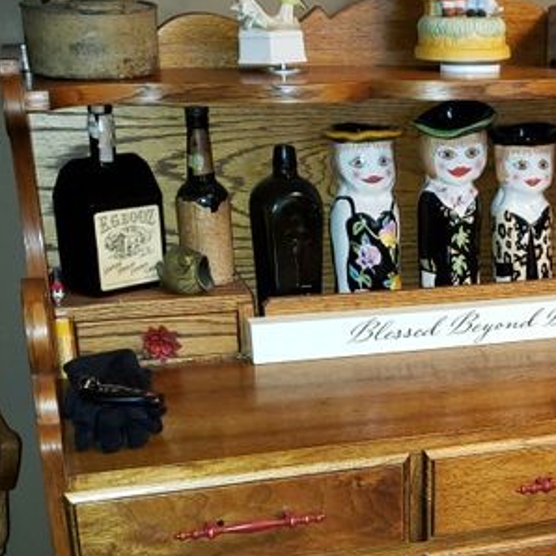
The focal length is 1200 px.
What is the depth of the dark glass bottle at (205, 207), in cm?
162.3
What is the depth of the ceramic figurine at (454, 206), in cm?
173.3
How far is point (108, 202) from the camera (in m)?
1.571
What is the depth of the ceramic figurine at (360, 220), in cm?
169.1
